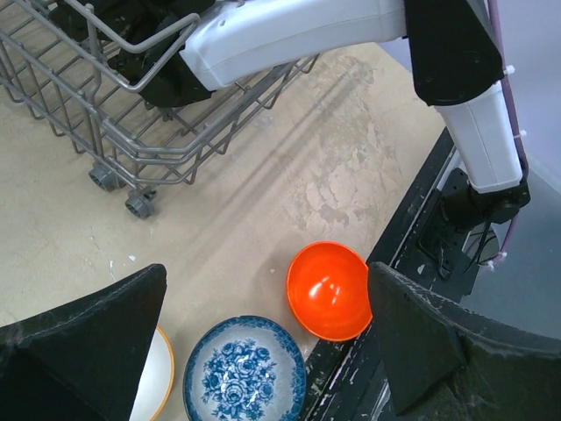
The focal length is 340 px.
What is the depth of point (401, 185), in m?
0.567
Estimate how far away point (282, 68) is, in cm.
35.6
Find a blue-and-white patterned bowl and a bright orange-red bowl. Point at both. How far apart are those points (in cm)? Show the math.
Blue-and-white patterned bowl: pixel (244, 370), depth: about 36.7 cm
Bright orange-red bowl: pixel (328, 274), depth: about 42.4 cm
Offset across the image: about 13.6 cm
Depth offset = 42.4 - 36.7 = 5.7 cm
Distance = sqrt(offset across the image^2 + depth offset^2) = sqrt(13.6^2 + 5.7^2) = 14.7 cm
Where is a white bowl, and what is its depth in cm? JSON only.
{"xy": [156, 379], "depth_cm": 31.7}
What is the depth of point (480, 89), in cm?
27.6
